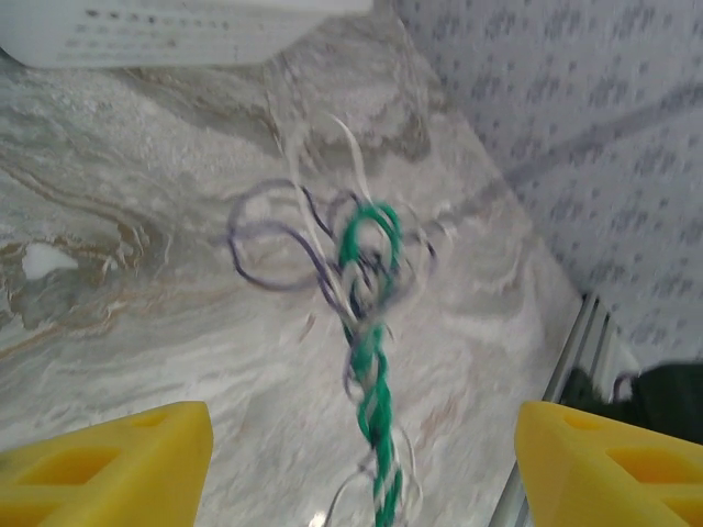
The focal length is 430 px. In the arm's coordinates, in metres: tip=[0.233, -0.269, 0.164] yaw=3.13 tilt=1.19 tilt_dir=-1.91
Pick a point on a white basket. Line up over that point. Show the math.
White basket: pixel (45, 33)
Going straight down, the gripper lands at: (150, 499)
Offset right in the picture ≈ -0.116 m
Offset up in the picture ≈ 0.185 m
Picture right, in the arm's axes = (cos(yaw), sin(yaw)) = (cos(3.13), sin(3.13)) = (-1.000, 0.012)
Picture up, in the arm's axes = (-sin(yaw), cos(yaw)) = (-0.012, -1.000)
Move = offset right × picture right + offset up × picture up = -0.116 × (-1.000, 0.012) + 0.185 × (-0.012, -1.000) = (0.114, -0.186) m
Goal = tip + move = (0.233, -0.269) + (0.114, -0.186) = (0.347, -0.455) m
Distance to move = √(0.114² + (-0.186)²) = 0.218 m
Already lined up (within 0.02 m)? 0.218 ≥ 0.02, so no
